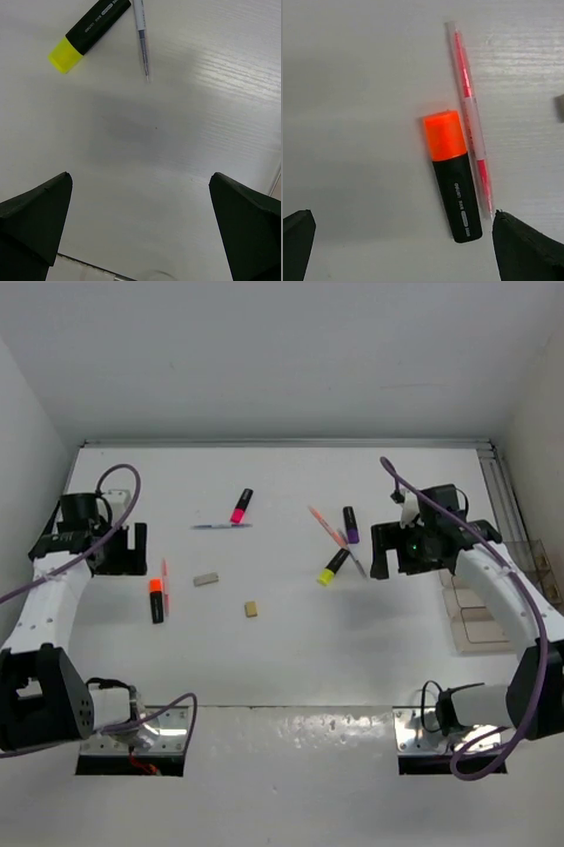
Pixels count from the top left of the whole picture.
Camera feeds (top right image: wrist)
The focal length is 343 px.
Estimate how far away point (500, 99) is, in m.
0.254
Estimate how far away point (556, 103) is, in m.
0.255
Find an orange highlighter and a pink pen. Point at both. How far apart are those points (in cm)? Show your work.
Orange highlighter: at (451, 175), depth ≈ 25.5 cm
Pink pen: at (471, 123), depth ≈ 25.4 cm
Gap across the image ≈ 4.2 cm
Depth gap = 25.5 - 25.4 = 0.1 cm
Total distance = √(gap across the image² + depth gap²) = √(4.2² + 0.1²) = 4.2 cm
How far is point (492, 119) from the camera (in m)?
0.259
